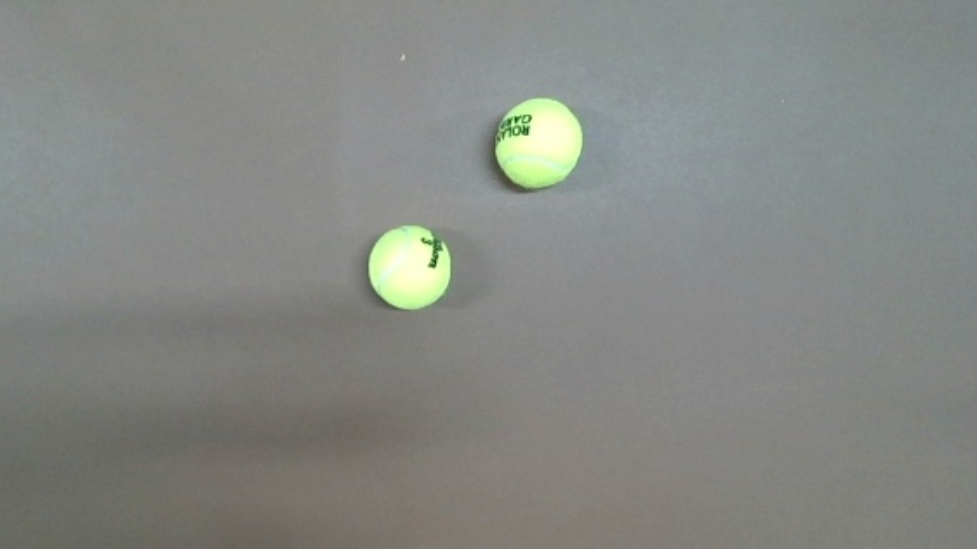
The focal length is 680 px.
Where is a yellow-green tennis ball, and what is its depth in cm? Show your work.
Position in the image: (541, 131)
Opposite edges: (538, 99), (538, 188)
Apparent size = 188 - 99 = 89 px
Actual size ≈ 6.6 cm
Distance = focal length · actual size / apparent size = 680 · 6.6 / 89 = 50.4 cm
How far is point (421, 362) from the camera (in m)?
0.607
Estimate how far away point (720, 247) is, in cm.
57.7
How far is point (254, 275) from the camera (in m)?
0.595
